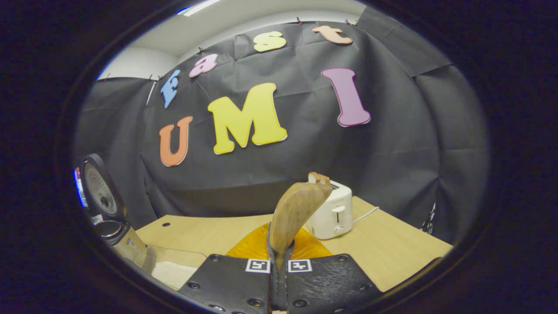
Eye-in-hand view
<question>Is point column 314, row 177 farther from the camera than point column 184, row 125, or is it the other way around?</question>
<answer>point column 184, row 125</answer>
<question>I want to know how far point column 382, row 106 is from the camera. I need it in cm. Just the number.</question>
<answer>43.9</answer>
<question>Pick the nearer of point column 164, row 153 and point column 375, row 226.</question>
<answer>point column 375, row 226</answer>
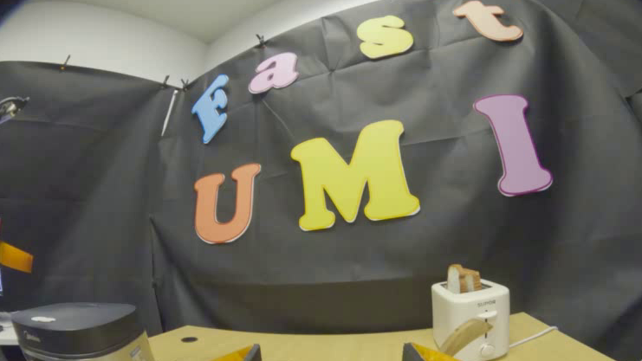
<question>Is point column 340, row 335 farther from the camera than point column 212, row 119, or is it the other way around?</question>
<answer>point column 212, row 119</answer>
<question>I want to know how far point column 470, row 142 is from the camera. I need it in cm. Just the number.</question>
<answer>67.3</answer>
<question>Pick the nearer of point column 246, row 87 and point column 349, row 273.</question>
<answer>point column 349, row 273</answer>
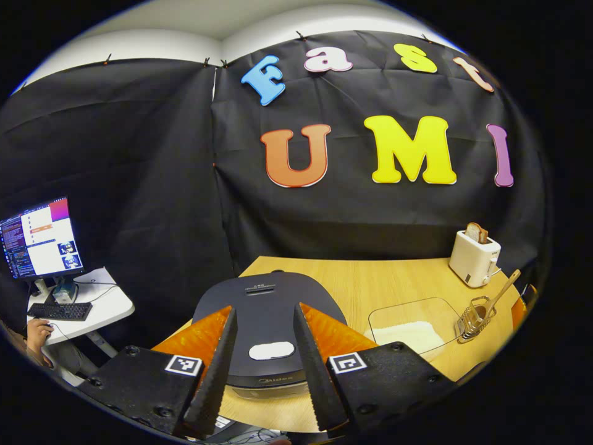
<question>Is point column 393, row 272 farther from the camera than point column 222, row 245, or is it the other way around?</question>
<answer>point column 222, row 245</answer>
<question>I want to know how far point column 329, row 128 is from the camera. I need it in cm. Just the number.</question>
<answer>67.1</answer>
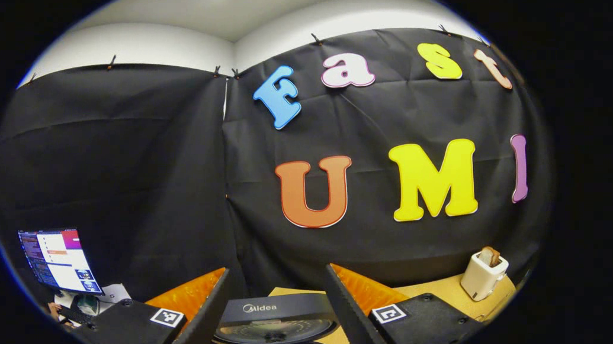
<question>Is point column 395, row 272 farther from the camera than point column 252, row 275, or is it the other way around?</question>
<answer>point column 252, row 275</answer>
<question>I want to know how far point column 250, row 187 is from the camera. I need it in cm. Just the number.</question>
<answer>81.1</answer>
